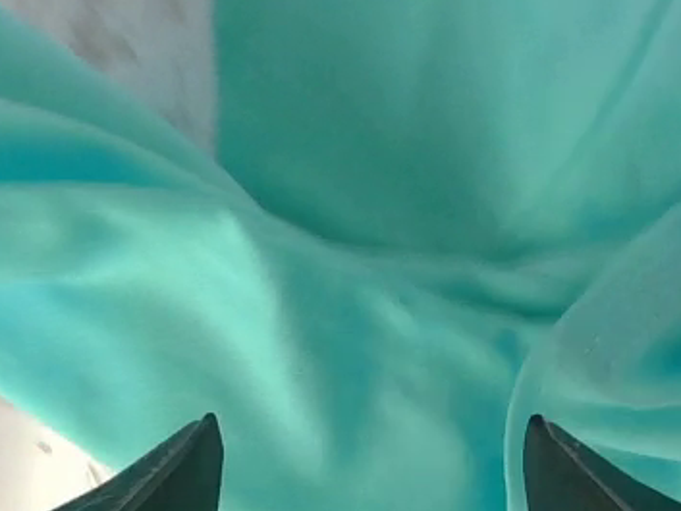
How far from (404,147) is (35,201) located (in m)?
0.105

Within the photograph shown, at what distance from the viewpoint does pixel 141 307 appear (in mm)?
182

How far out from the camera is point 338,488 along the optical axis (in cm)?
18.8

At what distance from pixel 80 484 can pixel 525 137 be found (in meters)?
0.276

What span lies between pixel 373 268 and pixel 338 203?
0.149ft

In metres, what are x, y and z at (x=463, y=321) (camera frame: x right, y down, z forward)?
(0.033, 0.017, 0.197)

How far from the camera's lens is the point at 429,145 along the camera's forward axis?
0.730 feet

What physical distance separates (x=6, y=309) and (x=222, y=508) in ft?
0.237

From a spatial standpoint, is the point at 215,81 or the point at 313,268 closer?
the point at 313,268

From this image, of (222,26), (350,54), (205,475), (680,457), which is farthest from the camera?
(222,26)

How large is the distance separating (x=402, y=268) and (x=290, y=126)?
0.064 meters

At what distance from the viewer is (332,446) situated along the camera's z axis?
18.7cm

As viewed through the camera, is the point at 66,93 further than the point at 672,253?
Yes

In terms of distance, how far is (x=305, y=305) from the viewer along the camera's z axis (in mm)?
183

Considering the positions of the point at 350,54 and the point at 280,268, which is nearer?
the point at 280,268

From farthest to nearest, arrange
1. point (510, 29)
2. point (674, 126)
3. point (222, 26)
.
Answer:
point (222, 26), point (510, 29), point (674, 126)

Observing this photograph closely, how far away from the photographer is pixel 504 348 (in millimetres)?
193

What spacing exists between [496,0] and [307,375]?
111 millimetres

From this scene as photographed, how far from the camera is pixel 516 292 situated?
7.98 inches

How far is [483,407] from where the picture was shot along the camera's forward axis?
0.189m

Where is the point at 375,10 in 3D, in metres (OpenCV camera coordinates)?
(0.010, -0.070, 0.225)

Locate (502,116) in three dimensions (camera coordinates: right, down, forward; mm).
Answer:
(44, -38, 209)

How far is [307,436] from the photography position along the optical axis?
0.612 ft
